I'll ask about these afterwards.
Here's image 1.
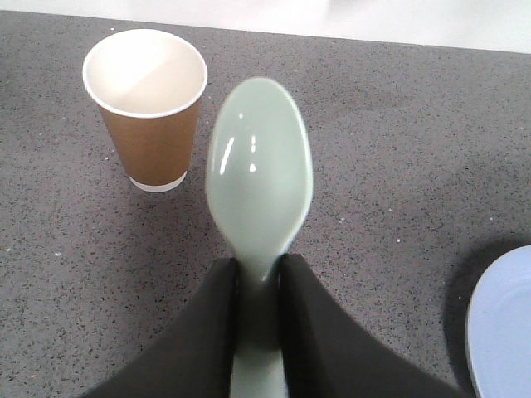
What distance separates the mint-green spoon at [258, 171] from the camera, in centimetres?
12.4

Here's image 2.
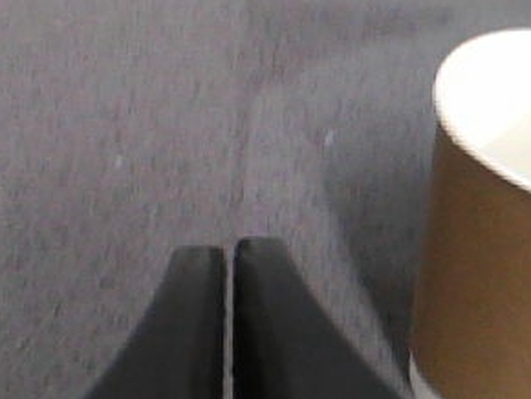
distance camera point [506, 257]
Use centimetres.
27.9

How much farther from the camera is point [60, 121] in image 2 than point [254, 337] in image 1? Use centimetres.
33.3

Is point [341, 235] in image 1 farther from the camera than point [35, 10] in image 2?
No.

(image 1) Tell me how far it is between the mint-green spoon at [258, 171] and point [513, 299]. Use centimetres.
36.5

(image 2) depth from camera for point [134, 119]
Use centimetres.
44.9

